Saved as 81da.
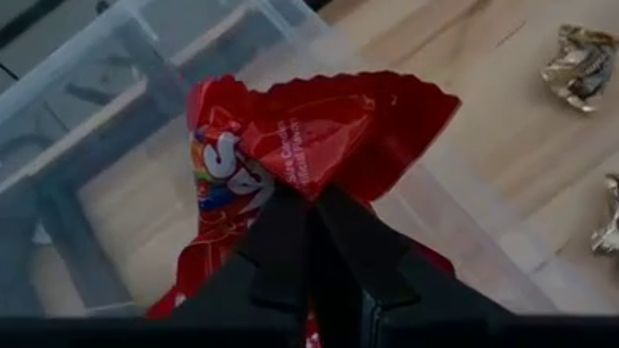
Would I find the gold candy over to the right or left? right
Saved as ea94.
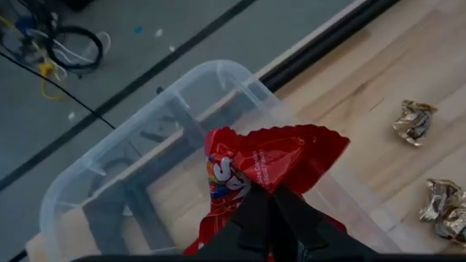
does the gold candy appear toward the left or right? right
